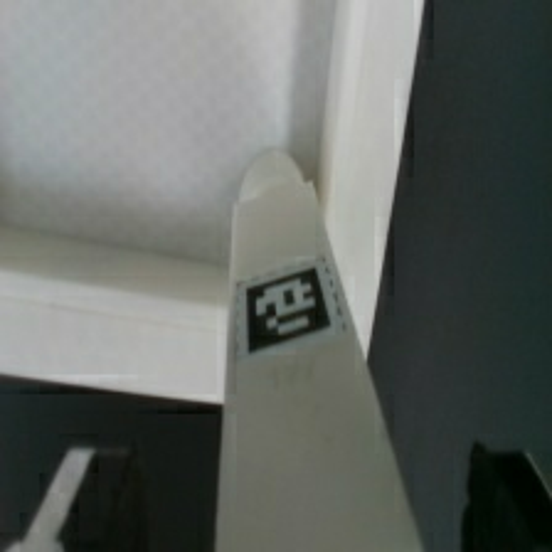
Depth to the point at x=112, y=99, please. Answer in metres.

0.169 metres

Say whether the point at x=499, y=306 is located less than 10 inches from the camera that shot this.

Yes

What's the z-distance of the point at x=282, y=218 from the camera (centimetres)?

13.6 centimetres

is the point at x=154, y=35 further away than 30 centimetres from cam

No

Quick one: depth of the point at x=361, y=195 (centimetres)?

16.2 centimetres

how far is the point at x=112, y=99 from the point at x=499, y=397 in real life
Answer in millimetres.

225 millimetres

